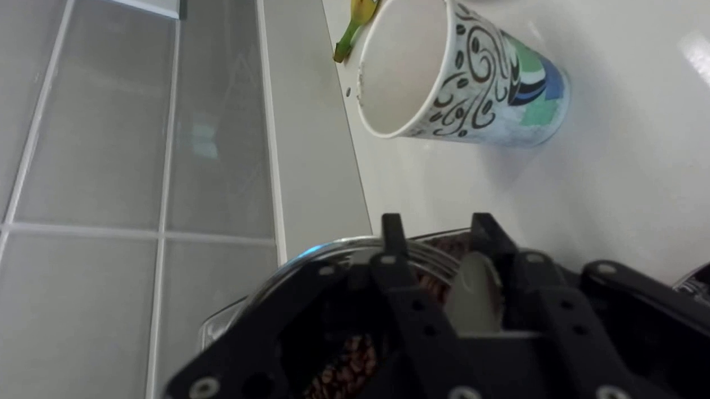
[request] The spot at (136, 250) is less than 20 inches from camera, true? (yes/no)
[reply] yes
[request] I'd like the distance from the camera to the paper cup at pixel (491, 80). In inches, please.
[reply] About 8.5 inches.
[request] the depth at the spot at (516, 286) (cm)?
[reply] Roughly 11.7 centimeters from the viewpoint.
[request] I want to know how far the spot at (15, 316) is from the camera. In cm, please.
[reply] It's 28.0 centimeters away.
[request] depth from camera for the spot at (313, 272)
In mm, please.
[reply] 117 millimeters or so.
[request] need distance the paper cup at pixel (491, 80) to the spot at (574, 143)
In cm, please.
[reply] 7.9 centimeters or so.
